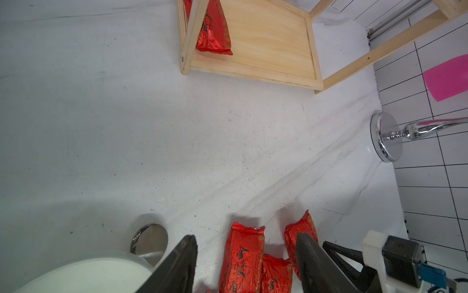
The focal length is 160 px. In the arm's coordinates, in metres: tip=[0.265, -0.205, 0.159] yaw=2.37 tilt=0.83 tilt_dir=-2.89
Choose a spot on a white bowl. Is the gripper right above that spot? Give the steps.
White bowl: at (89, 273)
Going straight down, the gripper lands at: (187, 209)
Error right in the picture ≈ -0.084 m
Error up in the picture ≈ -0.034 m
Picture right, in the arm's axes = (cos(yaw), sin(yaw)) = (cos(2.37), sin(2.37)) = (-0.717, 0.697)
Picture up, in the arm's axes = (-sin(yaw), cos(yaw)) = (-0.697, -0.717)
Move = error right * picture right + error up * picture up = -0.084 * (-0.717, 0.697) + (-0.034) * (-0.697, -0.717) = (0.084, -0.034) m
Goal = tip + move = (0.265, -0.205) + (0.084, -0.034) = (0.349, -0.239) m
Distance to move = sqrt(0.084^2 + (-0.034)^2) = 0.091 m
Lined up (within 0.02 m)? 0.091 >= 0.02, so no
